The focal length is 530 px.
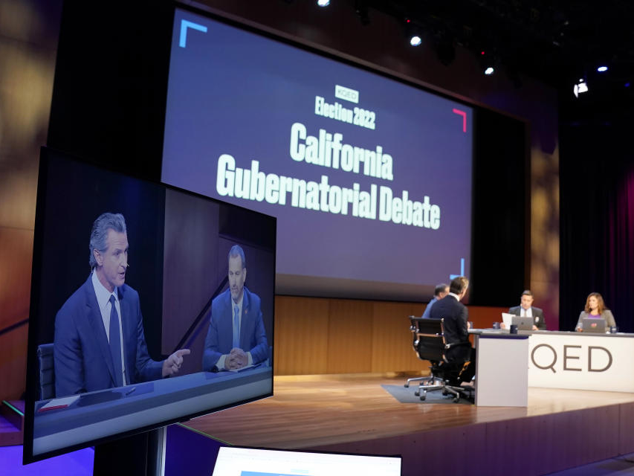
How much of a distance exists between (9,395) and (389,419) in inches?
129

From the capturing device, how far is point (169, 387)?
1521 mm

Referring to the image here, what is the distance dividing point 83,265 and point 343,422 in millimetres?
2994

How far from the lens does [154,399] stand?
4.78 feet

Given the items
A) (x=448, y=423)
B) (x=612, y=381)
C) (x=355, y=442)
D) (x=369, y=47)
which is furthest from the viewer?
(x=369, y=47)

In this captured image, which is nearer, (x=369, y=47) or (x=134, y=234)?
(x=134, y=234)

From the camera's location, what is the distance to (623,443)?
503cm

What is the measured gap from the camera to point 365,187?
23.6ft

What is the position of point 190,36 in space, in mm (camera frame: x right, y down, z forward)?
(-1410, -2252, 5943)

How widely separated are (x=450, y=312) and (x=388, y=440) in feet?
7.39

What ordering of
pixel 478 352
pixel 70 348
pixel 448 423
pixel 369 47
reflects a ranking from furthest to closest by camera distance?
pixel 369 47
pixel 478 352
pixel 448 423
pixel 70 348

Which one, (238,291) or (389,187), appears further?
(389,187)

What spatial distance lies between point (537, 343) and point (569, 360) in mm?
387

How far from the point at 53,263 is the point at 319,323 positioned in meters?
5.65

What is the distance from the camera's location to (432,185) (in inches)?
317

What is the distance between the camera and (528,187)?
9129mm

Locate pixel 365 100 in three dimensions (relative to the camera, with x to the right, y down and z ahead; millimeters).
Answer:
(668, -1908, 7410)

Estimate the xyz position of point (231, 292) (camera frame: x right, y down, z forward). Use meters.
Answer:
(-0.29, 0.18, 1.81)

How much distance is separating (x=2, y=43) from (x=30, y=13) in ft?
1.36

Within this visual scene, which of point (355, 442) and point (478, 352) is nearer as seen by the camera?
point (355, 442)

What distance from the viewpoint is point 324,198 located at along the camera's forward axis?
680 centimetres

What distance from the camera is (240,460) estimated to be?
1285 mm

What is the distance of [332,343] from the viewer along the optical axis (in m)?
6.84
